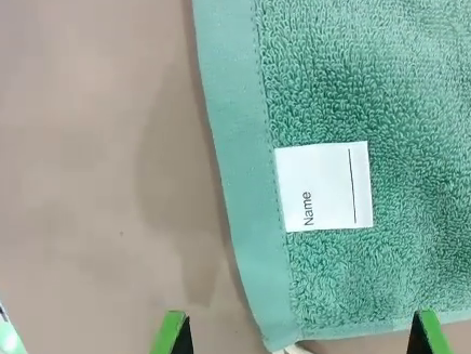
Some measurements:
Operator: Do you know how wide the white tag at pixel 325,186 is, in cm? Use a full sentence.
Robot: The breadth of the white tag at pixel 325,186 is about 3.1 cm.
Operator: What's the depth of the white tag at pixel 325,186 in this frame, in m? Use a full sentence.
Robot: From the lens, the white tag at pixel 325,186 is about 0.134 m away.
